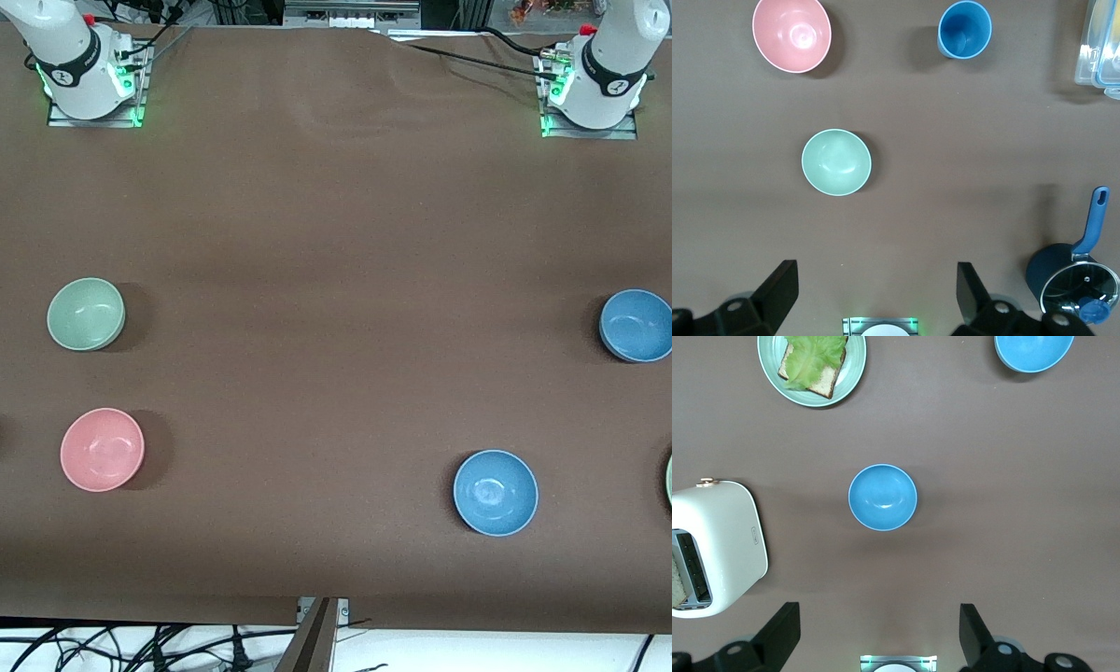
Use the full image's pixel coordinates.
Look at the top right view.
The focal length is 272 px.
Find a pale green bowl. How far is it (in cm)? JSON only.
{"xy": [836, 161], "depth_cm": 58.7}
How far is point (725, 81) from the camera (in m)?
0.540
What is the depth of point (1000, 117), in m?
0.567
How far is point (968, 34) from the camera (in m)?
0.501
